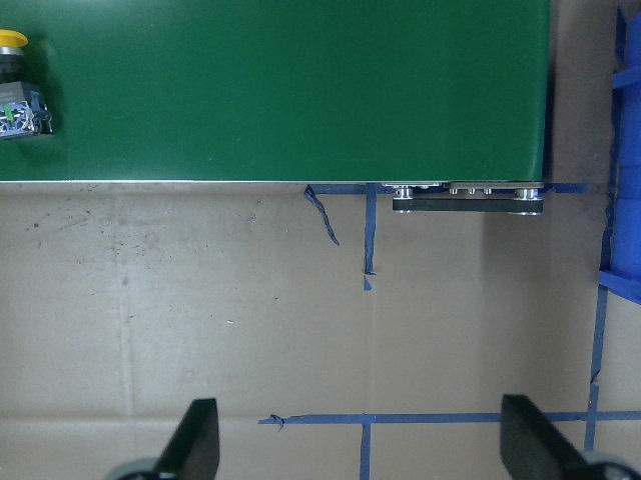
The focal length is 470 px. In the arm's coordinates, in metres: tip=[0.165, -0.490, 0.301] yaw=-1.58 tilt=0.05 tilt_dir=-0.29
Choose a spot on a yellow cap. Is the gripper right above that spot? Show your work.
Yellow cap: pixel (10, 39)
Going straight down, the gripper lands at: (331, 277)
Gap right in the image ≈ -0.248 m
Gap up in the image ≈ 0.206 m
Image right, in the arm's axes = (cos(yaw), sin(yaw)) = (cos(-1.58), sin(-1.58)) = (-0.009, -1.000)
Image up, in the arm's axes = (-sin(yaw), cos(yaw)) = (1.000, -0.009)
Move = gap right × image right + gap up × image up = -0.248 × (-0.009, -1.000) + 0.206 × (1.000, -0.009) = (0.208, 0.246) m
Goal = tip + move = (0.165, -0.490) + (0.208, 0.246) = (0.373, -0.244) m
Distance to move = √(0.208² + 0.246²) = 0.322 m
Lined up (within 0.02 m)? 0.322 ≥ 0.02, so no
